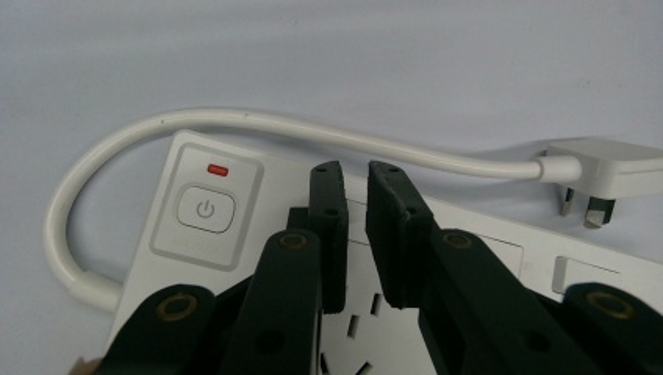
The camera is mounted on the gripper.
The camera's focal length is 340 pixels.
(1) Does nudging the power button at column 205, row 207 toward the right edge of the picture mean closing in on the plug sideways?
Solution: yes
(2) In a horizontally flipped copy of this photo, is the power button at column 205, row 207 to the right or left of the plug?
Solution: right
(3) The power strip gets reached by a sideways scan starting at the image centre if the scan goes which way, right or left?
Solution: left
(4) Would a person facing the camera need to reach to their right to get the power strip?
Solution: yes
